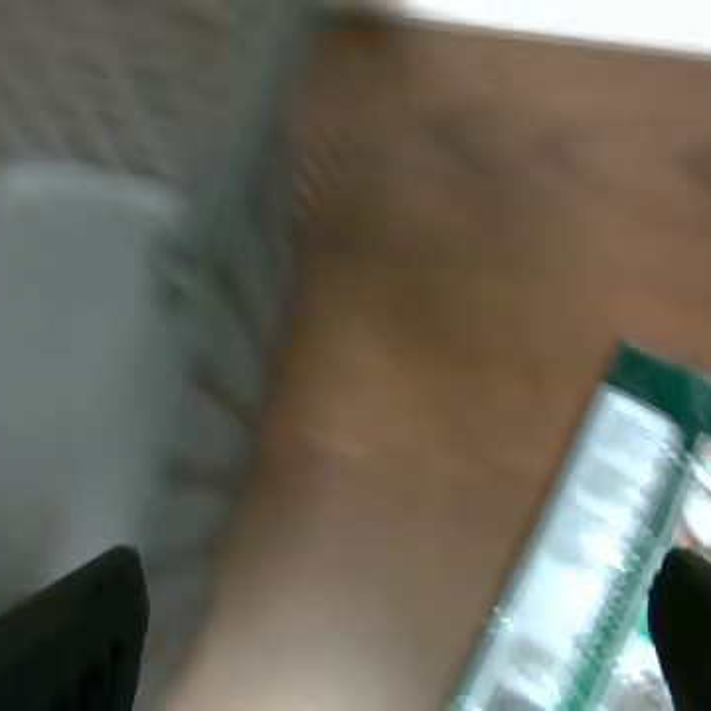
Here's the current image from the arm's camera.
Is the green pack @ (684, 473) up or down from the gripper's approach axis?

down

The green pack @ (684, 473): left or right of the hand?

right

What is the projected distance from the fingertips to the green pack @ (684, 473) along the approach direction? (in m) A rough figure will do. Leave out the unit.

0.27

